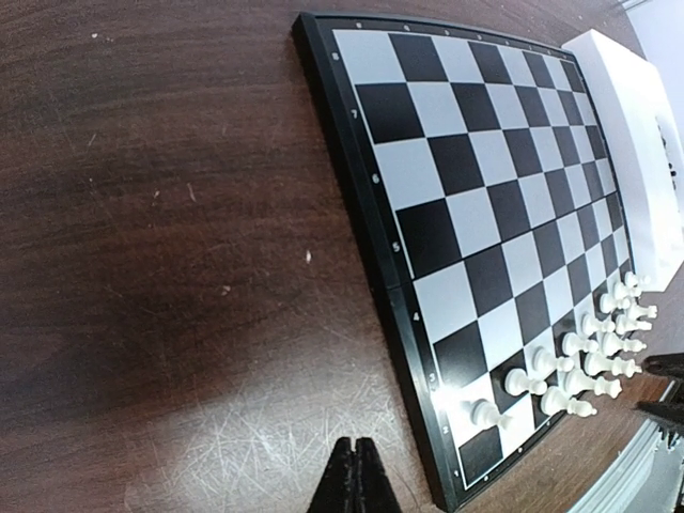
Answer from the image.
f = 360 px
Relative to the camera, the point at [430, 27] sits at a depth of 0.178 m.
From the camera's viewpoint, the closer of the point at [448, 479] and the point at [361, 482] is the point at [361, 482].
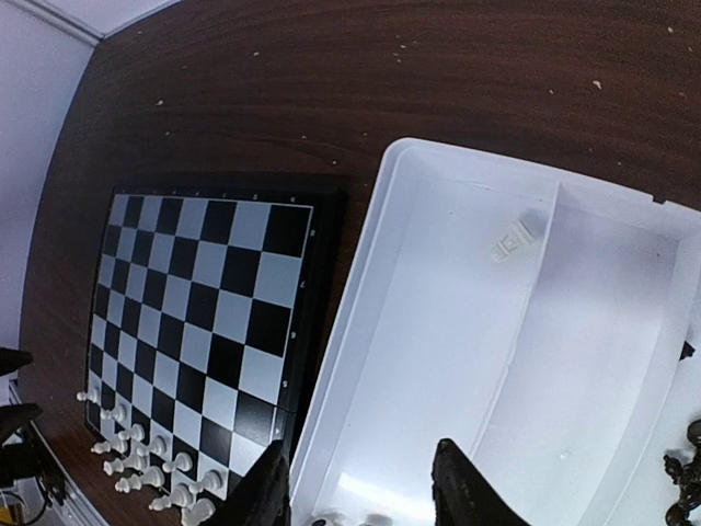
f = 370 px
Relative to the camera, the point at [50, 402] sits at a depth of 0.399 m.
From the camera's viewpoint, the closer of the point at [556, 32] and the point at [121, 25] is the point at [556, 32].
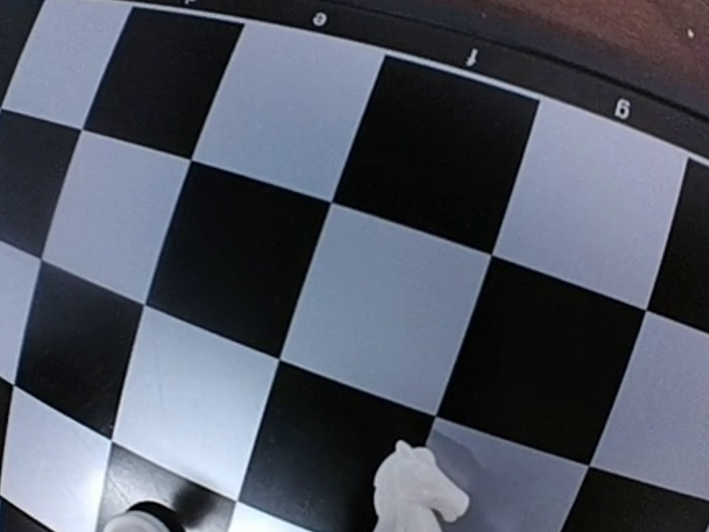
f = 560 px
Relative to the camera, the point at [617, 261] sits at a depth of 0.096 m.
